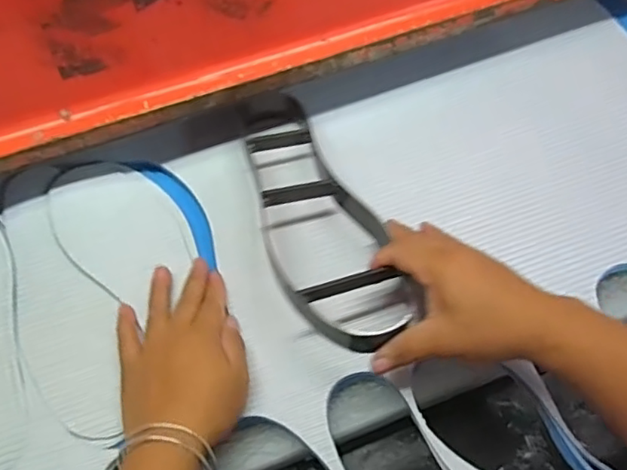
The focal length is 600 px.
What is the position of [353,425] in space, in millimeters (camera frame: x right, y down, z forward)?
(31, 144, 452)

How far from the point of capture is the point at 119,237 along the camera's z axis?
52.8 centimetres

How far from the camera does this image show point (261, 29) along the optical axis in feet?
1.65

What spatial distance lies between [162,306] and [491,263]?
25.8cm

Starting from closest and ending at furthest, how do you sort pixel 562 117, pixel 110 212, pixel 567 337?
1. pixel 567 337
2. pixel 110 212
3. pixel 562 117

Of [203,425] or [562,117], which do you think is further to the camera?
[562,117]

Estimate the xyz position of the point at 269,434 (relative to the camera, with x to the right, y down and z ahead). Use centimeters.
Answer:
(-3.4, 15.3, 45.5)

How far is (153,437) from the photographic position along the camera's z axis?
386 mm

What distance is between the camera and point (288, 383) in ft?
1.50

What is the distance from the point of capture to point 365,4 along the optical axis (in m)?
0.52

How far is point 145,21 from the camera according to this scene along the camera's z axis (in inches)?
18.19

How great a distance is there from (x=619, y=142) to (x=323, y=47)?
0.987 feet

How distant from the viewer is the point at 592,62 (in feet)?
2.02

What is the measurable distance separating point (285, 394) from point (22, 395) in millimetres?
201

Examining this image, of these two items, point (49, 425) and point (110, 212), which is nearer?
point (49, 425)

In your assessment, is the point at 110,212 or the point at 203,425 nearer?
the point at 203,425

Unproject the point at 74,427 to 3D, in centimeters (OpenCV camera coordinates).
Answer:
(-17.7, 14.3, 44.1)

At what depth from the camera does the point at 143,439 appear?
0.39 m

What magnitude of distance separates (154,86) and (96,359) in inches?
9.17

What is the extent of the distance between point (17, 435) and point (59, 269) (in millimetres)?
137

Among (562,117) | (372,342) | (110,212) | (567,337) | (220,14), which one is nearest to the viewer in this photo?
(567,337)

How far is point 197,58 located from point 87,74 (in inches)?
3.57

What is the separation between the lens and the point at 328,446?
42.6 cm
